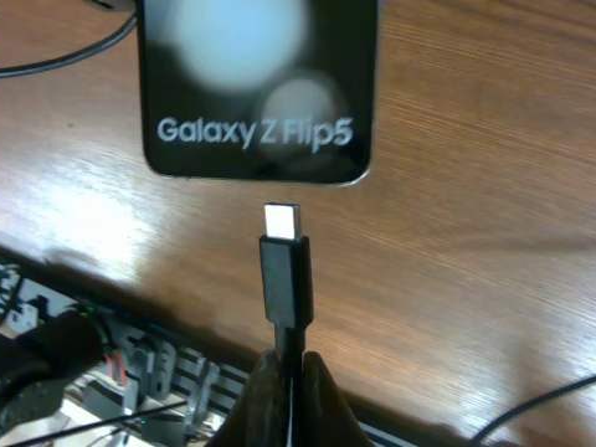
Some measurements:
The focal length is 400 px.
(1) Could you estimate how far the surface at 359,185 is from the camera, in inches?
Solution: 12.6
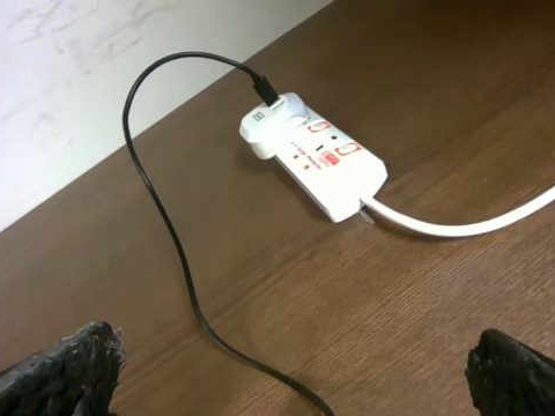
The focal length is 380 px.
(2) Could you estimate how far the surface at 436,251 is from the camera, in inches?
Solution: 10.6
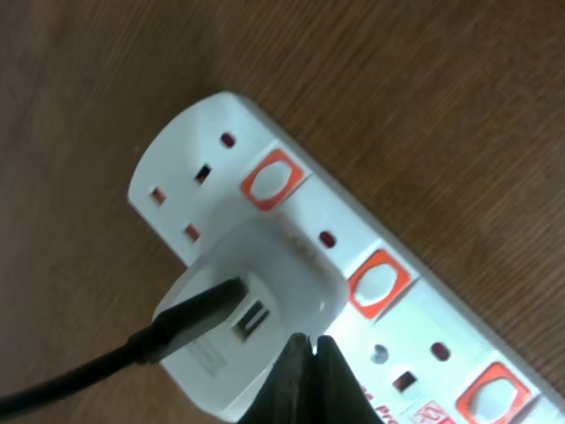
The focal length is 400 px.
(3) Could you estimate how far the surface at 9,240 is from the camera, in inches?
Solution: 10.2
